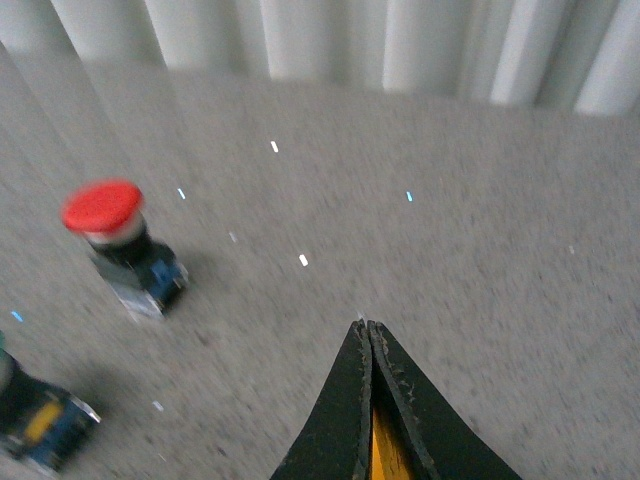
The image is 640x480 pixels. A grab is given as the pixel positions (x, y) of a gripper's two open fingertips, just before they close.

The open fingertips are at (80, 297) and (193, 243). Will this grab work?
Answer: No

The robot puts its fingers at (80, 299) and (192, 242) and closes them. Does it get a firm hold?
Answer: No

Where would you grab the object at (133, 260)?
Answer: [[69, 269], [175, 219]]

